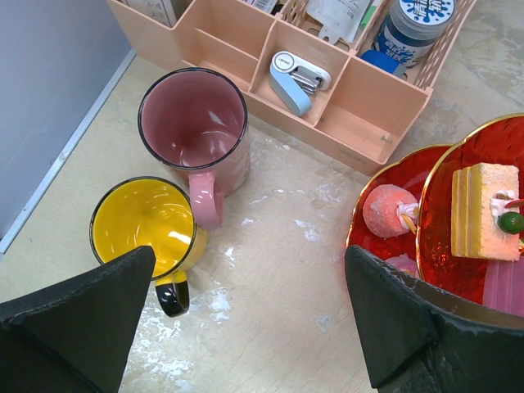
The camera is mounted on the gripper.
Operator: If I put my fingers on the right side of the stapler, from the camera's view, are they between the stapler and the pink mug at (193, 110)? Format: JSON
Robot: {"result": "no"}
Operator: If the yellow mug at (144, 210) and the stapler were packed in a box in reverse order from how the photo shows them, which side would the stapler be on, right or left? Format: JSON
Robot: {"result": "left"}
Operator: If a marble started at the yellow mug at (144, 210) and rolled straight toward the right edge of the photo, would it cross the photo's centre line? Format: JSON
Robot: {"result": "yes"}
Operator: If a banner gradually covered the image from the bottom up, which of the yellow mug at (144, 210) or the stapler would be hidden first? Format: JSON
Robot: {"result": "the yellow mug"}
